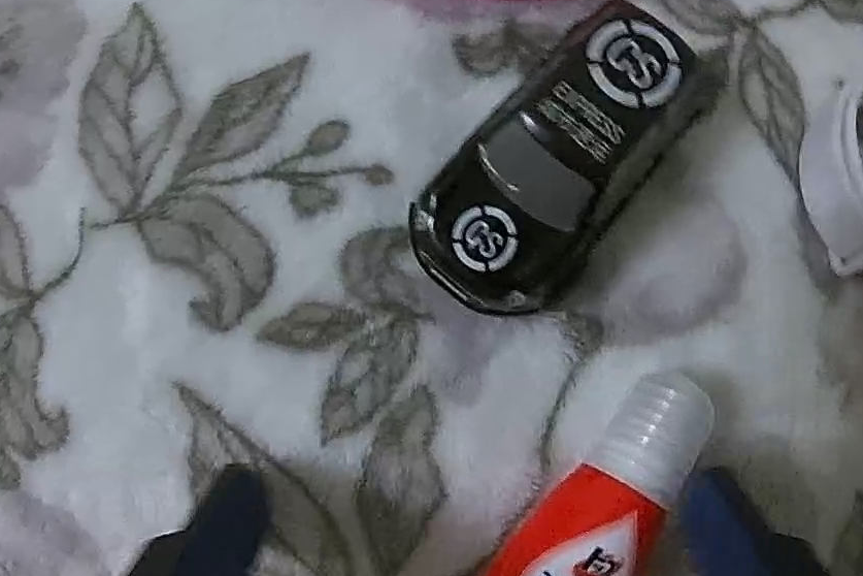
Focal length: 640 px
The breadth of the black toy car is about 2.9 cm.
